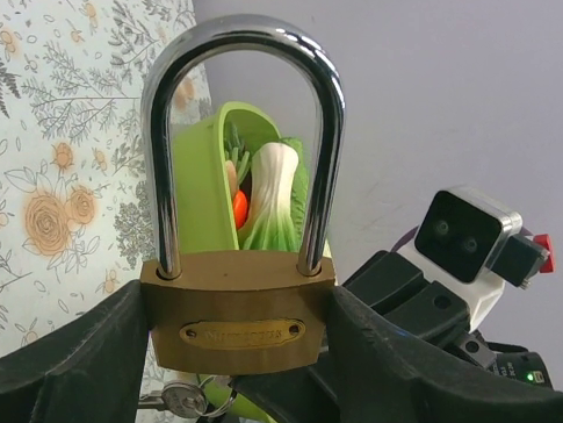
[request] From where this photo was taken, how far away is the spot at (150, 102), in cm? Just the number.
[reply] 9.5
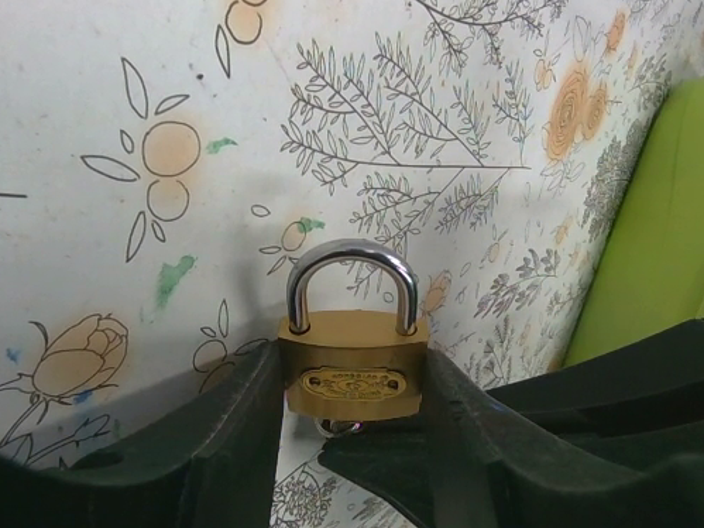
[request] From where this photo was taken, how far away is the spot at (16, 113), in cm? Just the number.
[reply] 8.5
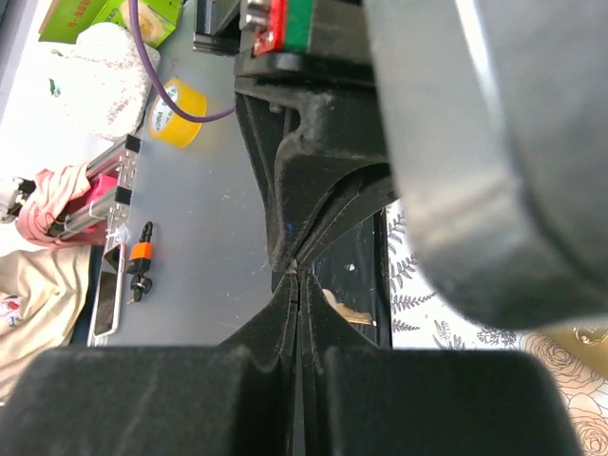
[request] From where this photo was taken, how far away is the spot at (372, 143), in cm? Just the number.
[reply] 6.4
